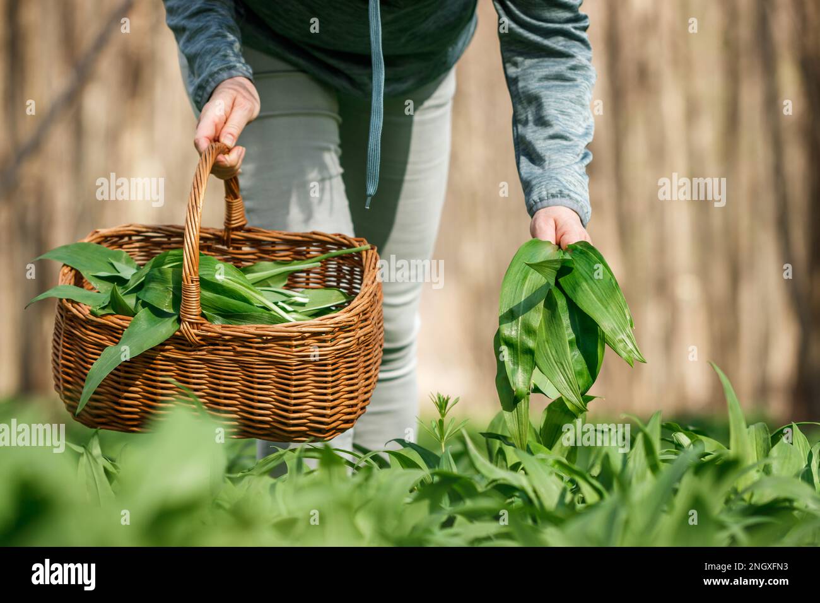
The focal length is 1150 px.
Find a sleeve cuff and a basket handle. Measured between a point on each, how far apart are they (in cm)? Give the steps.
Sleeve cuff: at (562, 202), depth ≈ 149.2 cm
Basket handle: at (193, 235), depth ≈ 136.6 cm
Gap across the image ≈ 45.8 cm
Depth gap = 149.2 - 136.6 = 12.6 cm
Straight-line distance = √(gap across the image² + depth gap²) = √(45.8² + 12.6²) = 47.5 cm
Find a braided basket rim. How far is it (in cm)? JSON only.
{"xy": [240, 330], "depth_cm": 134.8}
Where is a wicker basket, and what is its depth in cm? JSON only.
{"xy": [231, 354], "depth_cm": 135.5}
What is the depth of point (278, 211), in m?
1.673
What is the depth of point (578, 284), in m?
1.357
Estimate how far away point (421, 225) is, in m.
1.937
